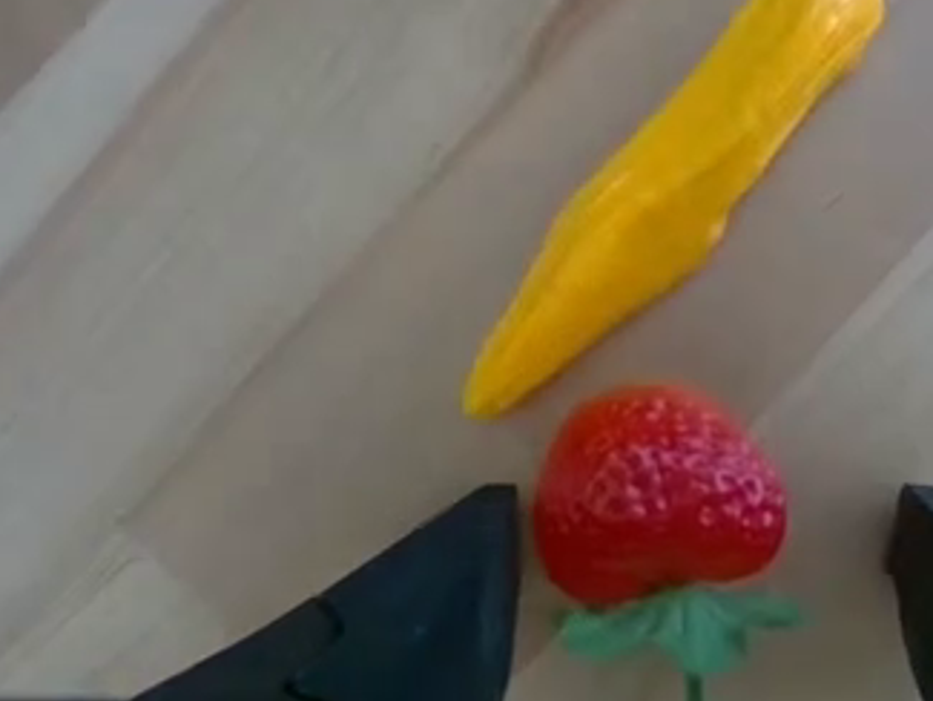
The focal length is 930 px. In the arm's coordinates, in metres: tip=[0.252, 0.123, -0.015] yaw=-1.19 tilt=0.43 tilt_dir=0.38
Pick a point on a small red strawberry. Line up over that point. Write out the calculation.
Small red strawberry: at (655, 498)
Going straight down, the gripper lands at: (686, 528)
Gap right in the image ≈ -0.004 m
Gap up in the image ≈ 0.005 m
Image right, in the arm's axes = (cos(yaw), sin(yaw)) = (cos(-1.19), sin(-1.19)) = (0.372, -0.928)
Image up, in the arm's axes = (-sin(yaw), cos(yaw)) = (0.928, 0.372)
Move = gap right * image right + gap up * image up = -0.004 * (0.372, -0.928) + 0.005 * (0.928, 0.372) = (0.003, 0.006) m
Goal = tip + move = (0.252, 0.123) + (0.003, 0.006) = (0.255, 0.129) m
Distance to move = sqrt(0.003^2 + 0.006^2) = 0.007 m
Already lined up (within 0.02 m)? 0.007 < 0.02, so yes
